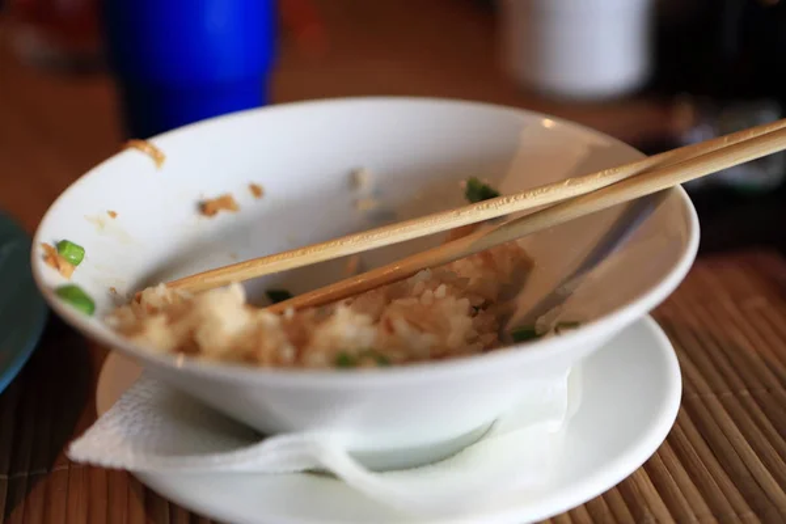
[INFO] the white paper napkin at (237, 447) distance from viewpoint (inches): 12.7
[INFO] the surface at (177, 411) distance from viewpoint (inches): 12.8
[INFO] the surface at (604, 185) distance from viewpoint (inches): 13.7
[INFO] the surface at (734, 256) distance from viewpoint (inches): 17.9
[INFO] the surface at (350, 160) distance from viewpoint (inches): 16.0
